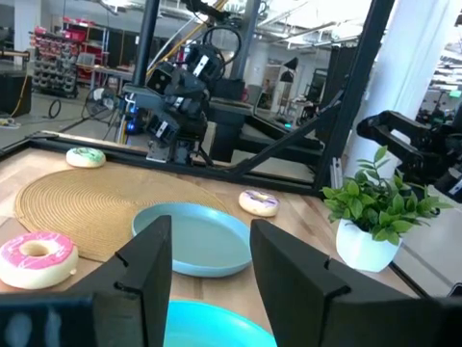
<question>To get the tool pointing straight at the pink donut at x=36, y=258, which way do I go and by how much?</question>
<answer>17.9cm to the left, 14.8cm down</answer>
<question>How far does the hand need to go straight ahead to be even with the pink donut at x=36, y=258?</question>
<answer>19.6cm</answer>
